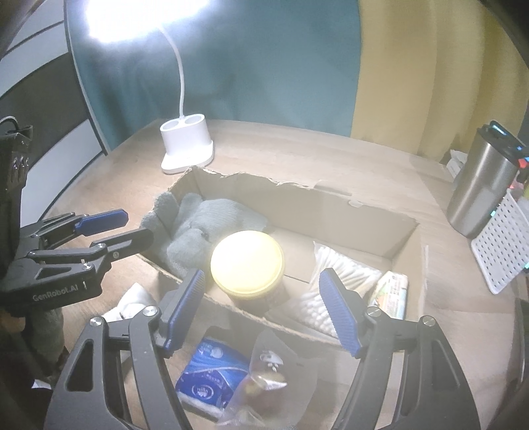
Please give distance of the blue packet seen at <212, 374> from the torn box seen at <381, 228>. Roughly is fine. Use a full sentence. Going straight from the blue packet seen at <212, 374> to the torn box seen at <381, 228> covers 21 cm.
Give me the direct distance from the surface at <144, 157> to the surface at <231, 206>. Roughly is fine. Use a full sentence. The segment joining the surface at <144, 157> and the surface at <231, 206> has a length of 33 cm.
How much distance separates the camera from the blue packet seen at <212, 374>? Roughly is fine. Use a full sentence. The blue packet seen at <212, 374> has a depth from the camera of 13 cm.
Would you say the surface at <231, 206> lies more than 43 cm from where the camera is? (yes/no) no
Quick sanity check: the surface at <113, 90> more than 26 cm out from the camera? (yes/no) yes
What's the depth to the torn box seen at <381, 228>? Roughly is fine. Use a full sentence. The camera's distance to the torn box seen at <381, 228> comes out to 18 cm.
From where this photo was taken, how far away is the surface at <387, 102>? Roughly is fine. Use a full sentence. From the lens, the surface at <387, 102> is about 30 cm away.
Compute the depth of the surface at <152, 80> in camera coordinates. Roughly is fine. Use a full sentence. The distance from the camera to the surface at <152, 80> is 44 cm.
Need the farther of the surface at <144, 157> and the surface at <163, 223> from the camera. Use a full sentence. Between the surface at <163, 223> and the surface at <144, 157>, the one that lies farther from the camera is the surface at <144, 157>.
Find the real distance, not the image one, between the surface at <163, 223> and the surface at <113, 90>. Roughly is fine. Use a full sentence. A straight line from the surface at <163, 223> to the surface at <113, 90> would be 56 cm long.
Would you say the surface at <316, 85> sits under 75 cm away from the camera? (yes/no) yes
